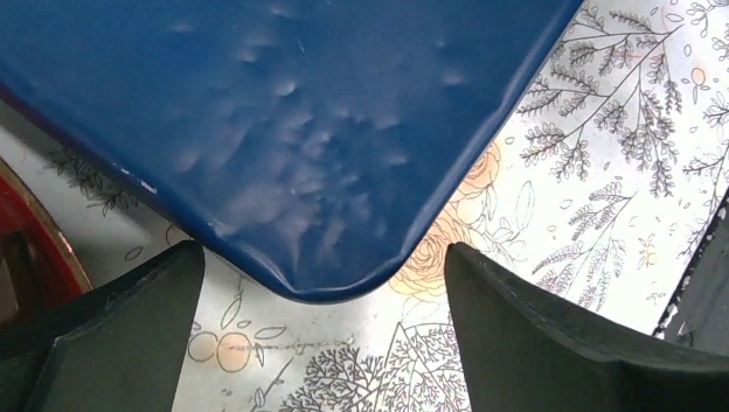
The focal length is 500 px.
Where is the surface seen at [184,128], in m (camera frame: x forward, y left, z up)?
(0.115, 0.042, 0.018)

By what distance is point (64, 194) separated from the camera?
14.8cm

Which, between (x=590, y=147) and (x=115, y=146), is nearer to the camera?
(x=115, y=146)

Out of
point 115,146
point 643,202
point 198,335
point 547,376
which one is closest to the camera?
point 547,376

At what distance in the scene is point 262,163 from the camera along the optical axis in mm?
119

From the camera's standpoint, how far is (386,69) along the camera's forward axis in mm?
128

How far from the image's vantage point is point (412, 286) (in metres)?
0.188

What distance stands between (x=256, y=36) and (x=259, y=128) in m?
0.024

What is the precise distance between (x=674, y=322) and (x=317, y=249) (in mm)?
190

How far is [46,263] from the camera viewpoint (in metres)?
0.138

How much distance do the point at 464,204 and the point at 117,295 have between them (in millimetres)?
136

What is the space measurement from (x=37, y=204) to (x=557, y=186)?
7.43 inches

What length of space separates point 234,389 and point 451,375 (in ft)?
0.260

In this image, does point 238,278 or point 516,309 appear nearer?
point 516,309

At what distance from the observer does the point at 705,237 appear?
0.796 feet

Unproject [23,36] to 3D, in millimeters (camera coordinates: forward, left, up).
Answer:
(107, 77, 38)

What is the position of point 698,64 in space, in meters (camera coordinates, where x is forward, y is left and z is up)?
(0.253, -0.163, 0.070)

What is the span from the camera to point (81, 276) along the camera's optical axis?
4.88 inches

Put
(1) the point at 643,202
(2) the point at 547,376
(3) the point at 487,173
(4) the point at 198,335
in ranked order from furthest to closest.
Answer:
1. (1) the point at 643,202
2. (3) the point at 487,173
3. (4) the point at 198,335
4. (2) the point at 547,376

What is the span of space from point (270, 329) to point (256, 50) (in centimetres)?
9.2

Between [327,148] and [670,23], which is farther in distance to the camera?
[670,23]

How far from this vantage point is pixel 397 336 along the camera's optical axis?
0.602 ft

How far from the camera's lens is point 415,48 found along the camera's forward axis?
5.14 inches
